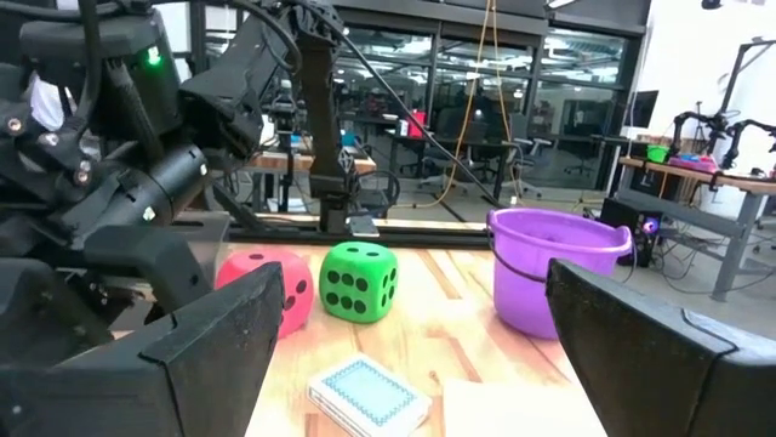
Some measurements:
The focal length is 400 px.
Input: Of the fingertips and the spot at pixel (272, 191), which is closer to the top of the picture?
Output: The spot at pixel (272, 191) is closer to the top edge than the fingertips.
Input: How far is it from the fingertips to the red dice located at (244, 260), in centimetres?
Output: It's 37.1cm.
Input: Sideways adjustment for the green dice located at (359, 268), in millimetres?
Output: I'd say 40mm to the left.
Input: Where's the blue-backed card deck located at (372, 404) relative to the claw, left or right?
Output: The blue-backed card deck located at (372, 404)? left.
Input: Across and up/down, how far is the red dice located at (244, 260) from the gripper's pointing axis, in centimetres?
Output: The sideways and vertical offset from the gripper's axis to the red dice located at (244, 260) is 16.7cm to the left and 14.6cm down.
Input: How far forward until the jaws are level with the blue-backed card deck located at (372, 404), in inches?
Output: About 6.2in along the axis.
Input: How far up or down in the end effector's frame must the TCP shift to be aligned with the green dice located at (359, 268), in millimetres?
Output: The TCP, moving up or down in gripper coordinates to center on the green dice located at (359, 268), needs to go 166mm down.
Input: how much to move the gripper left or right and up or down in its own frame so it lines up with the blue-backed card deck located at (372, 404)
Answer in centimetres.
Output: Move the gripper 2.0cm to the left and 21.1cm down.
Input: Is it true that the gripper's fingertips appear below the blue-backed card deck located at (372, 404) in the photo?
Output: No.
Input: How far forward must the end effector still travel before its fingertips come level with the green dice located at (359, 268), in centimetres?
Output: The green dice located at (359, 268) is 31.6cm ahead.
